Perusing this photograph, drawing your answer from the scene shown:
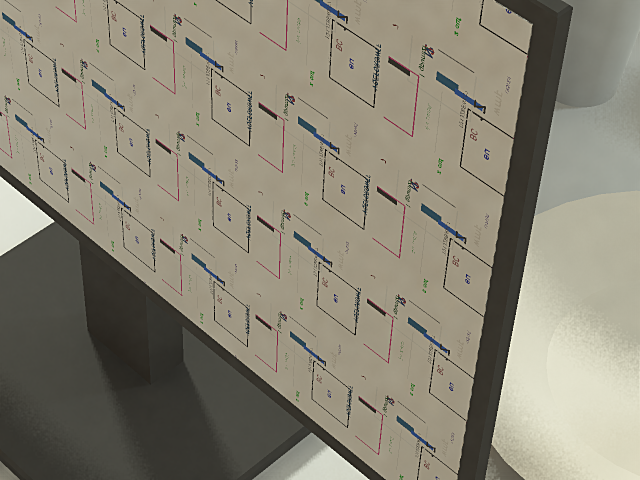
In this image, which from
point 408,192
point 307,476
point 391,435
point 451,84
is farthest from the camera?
point 307,476

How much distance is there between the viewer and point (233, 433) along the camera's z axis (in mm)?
937

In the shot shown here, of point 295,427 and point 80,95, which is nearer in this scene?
point 80,95

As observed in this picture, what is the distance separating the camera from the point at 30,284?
1006 mm

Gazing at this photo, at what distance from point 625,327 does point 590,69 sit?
19.7 cm

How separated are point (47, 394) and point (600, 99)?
0.432m

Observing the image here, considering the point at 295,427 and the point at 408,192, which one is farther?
the point at 295,427

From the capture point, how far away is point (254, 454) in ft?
3.043

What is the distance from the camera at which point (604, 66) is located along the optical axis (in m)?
1.115

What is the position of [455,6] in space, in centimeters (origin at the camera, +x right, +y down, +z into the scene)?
(4.6, -8.0, 58.1)

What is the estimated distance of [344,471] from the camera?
0.934 m

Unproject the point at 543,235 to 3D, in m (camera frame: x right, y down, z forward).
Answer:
(0.136, -0.003, 1.035)

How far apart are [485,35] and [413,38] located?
3.7 cm

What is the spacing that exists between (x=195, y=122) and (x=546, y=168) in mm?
409

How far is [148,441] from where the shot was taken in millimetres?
931

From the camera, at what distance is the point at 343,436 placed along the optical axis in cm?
80.1

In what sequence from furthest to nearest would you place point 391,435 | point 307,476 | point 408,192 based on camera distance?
point 307,476 → point 391,435 → point 408,192

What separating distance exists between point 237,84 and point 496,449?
0.306 metres

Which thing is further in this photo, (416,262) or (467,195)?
(416,262)

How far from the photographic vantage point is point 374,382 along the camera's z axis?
75.4 centimetres

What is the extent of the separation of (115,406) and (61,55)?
228 millimetres

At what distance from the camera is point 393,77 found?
62.7 centimetres

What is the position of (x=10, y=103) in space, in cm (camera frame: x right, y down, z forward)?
(-16.0, -7.1, 87.6)
